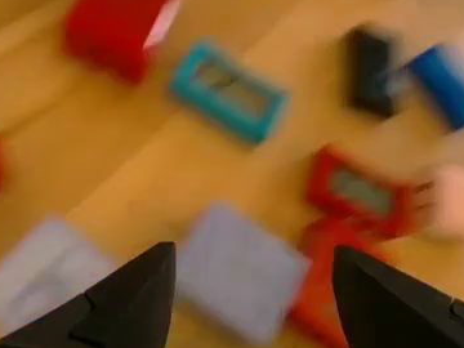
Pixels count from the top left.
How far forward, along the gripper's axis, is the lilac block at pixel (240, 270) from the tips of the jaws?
Around 2.8 in
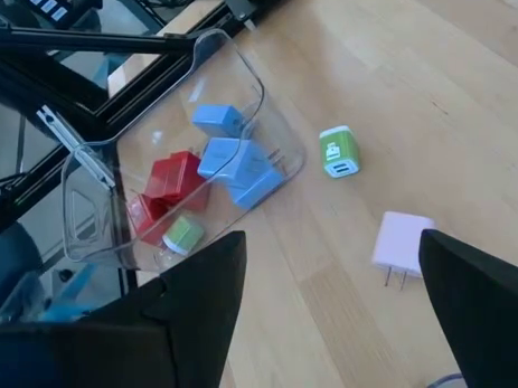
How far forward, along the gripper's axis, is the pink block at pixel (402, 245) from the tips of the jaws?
Around 6.2 in
